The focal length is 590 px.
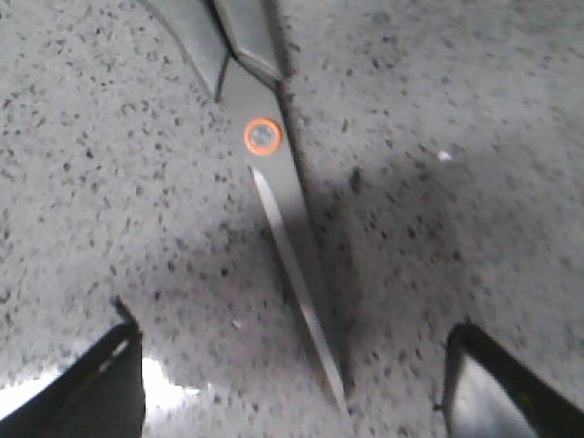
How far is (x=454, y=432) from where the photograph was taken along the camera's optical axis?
0.363ft

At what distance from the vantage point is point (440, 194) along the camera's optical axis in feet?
0.595

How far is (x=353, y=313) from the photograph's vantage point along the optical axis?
0.591 feet

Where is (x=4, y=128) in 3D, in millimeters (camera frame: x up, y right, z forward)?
(27, -85, 178)

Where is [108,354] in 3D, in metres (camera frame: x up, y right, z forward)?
(-0.022, -0.030, 0.100)

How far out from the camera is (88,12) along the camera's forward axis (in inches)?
7.10

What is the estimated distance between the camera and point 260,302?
17.9 cm

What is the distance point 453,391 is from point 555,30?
12.7 centimetres

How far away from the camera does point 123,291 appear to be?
178mm

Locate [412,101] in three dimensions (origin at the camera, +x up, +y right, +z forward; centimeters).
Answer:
(3.6, 3.7, 18.2)

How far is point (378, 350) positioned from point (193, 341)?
55 mm

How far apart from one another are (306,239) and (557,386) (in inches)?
3.48

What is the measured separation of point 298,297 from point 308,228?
0.068ft

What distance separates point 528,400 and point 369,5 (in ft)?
0.437

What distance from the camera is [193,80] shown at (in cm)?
18.1

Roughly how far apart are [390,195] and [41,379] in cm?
11.6

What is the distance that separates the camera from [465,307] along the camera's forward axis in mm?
181

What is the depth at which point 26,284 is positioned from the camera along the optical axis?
177 millimetres
